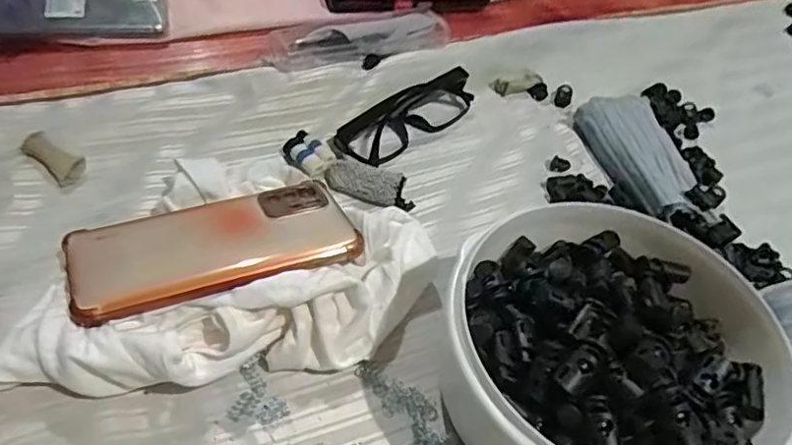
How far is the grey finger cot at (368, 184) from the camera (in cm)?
40.2
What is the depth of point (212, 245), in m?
0.33
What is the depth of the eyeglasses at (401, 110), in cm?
44.2
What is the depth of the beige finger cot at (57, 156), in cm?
38.7
